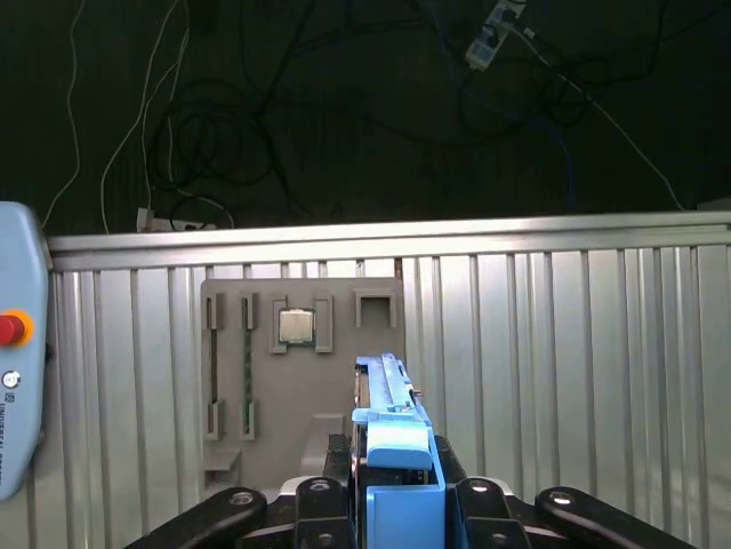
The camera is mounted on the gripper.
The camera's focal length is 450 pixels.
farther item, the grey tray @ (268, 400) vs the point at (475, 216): point at (475, 216)
